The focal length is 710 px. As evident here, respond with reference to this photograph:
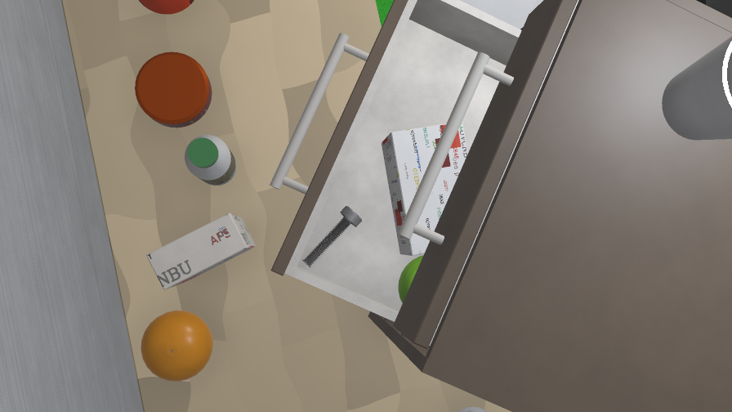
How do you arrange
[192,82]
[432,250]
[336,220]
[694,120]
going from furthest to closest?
[192,82], [336,220], [432,250], [694,120]

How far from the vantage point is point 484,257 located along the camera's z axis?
0.51 meters

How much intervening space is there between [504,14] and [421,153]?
323 mm

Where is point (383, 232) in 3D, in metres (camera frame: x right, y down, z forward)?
(0.018, 0.028, 0.741)

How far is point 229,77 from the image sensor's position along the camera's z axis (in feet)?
2.83

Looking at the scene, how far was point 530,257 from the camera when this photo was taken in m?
0.51

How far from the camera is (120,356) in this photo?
1.06m

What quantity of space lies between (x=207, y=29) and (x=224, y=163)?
0.669 ft

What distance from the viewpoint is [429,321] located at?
517 millimetres

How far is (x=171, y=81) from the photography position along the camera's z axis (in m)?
0.82

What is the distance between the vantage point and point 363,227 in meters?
0.74

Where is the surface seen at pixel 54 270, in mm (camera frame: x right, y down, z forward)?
(-374, 78, 849)

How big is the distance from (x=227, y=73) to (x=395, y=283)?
0.34m

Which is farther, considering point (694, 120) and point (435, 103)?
point (435, 103)

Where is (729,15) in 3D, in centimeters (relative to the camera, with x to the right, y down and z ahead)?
(47.8, -25.1, 93.1)

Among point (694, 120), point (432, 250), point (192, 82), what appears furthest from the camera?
point (192, 82)

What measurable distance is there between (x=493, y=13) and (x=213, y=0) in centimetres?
35.0

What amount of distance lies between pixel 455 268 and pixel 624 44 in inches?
8.27

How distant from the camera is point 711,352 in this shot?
52.5 centimetres

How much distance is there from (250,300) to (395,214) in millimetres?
234

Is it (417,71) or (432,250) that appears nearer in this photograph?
(432,250)

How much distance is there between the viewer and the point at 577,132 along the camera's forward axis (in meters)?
0.52
